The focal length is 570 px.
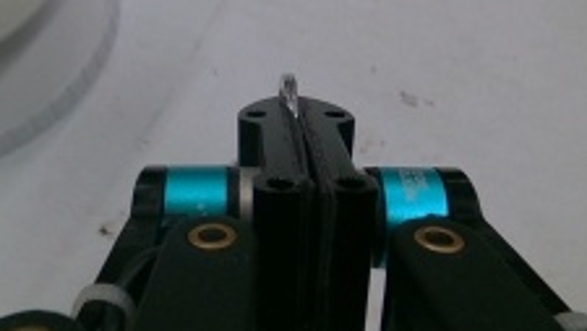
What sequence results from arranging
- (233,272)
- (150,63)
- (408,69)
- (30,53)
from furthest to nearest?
(408,69), (150,63), (30,53), (233,272)

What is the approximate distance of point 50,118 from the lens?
0.229 metres

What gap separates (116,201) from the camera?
0.222 m

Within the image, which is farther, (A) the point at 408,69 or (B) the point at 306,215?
(A) the point at 408,69

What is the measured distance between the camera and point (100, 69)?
243 millimetres

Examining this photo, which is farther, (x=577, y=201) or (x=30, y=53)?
(x=577, y=201)

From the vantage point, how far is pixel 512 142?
0.865ft

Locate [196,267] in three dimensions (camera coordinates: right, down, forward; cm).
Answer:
(-1.1, 1.2, 6.6)

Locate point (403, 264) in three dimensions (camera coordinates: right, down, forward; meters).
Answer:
(0.013, 0.012, 0.072)

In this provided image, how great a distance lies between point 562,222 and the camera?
25.1 centimetres

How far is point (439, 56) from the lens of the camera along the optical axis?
0.277 meters

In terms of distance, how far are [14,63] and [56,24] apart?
25mm

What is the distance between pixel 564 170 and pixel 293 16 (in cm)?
14.0

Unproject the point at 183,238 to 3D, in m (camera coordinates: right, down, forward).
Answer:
(-0.014, 0.009, 0.071)

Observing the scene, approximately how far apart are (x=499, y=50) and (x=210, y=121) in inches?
5.79

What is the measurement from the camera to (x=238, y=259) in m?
0.068

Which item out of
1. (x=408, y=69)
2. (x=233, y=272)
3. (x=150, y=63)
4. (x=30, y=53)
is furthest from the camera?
(x=408, y=69)

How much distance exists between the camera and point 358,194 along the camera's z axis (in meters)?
0.082

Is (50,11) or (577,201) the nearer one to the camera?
(50,11)

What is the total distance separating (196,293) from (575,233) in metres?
0.228

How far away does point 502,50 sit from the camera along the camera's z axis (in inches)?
11.19

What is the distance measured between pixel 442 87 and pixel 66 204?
174mm

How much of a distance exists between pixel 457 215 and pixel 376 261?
0.013 metres
